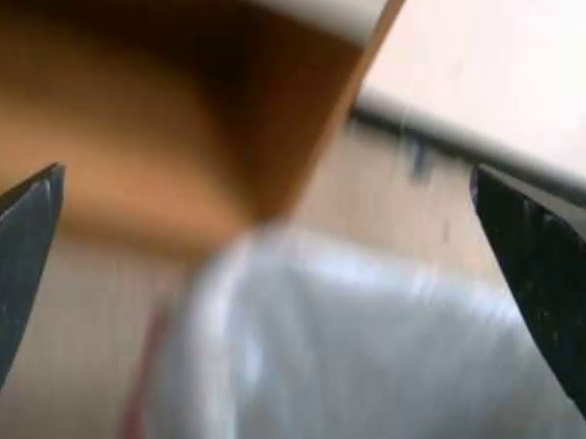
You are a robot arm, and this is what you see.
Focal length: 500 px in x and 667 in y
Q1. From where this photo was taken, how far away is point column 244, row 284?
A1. approx. 7.9 inches

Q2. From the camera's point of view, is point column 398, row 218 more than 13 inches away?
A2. yep

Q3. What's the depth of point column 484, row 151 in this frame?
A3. approx. 39.4 inches

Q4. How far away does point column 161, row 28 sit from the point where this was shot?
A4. approx. 23.1 inches

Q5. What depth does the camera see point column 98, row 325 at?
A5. approx. 17.2 inches

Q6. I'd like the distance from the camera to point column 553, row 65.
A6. approx. 35.2 inches

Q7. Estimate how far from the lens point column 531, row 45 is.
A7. approx. 33.9 inches

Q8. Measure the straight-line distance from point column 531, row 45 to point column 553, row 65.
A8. approx. 2.4 inches

